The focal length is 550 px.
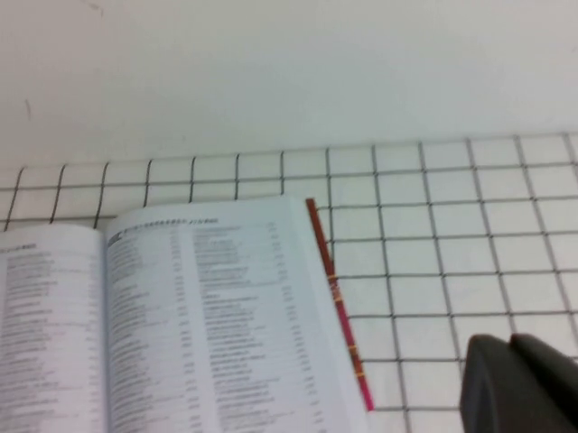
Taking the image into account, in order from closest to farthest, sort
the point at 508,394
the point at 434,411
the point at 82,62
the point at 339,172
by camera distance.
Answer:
1. the point at 508,394
2. the point at 434,411
3. the point at 82,62
4. the point at 339,172

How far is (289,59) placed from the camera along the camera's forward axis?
0.481m

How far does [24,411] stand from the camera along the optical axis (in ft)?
1.532

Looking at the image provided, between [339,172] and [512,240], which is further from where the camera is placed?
[339,172]

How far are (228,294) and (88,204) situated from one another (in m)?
0.201

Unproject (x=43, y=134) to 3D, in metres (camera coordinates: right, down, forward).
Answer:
(-0.252, -0.097, 0.573)

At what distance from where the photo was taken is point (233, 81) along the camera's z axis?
0.505m

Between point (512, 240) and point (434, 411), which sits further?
point (512, 240)

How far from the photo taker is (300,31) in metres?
0.453

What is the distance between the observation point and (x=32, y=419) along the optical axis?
46.3 centimetres

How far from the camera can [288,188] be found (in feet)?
1.858

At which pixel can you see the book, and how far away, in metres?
[181,316], 0.483 metres

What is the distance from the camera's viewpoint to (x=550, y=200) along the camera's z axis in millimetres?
529

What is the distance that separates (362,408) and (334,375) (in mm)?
33

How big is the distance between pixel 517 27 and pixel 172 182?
1.178ft

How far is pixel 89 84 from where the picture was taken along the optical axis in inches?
20.10

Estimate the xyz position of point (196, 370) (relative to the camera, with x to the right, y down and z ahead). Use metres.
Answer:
(-0.075, 0.118, 0.454)

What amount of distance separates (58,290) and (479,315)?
388mm
